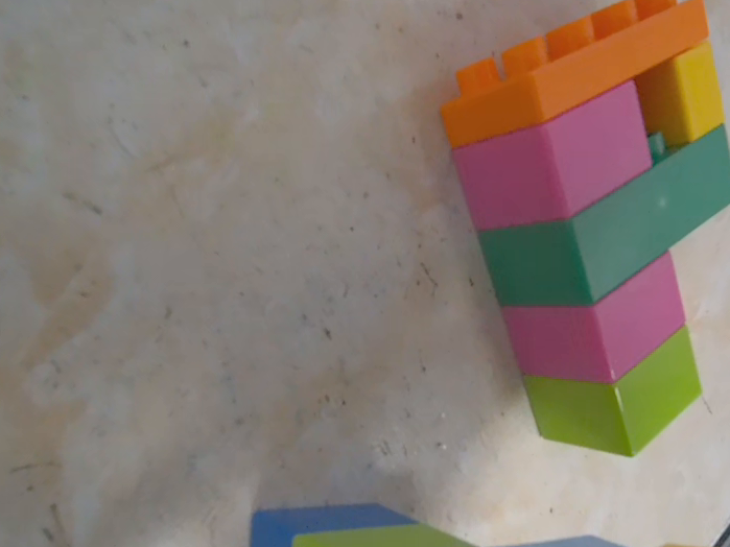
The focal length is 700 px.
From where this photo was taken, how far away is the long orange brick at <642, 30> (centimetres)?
15.1 cm.
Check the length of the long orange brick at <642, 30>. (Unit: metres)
Probably 0.066 m.
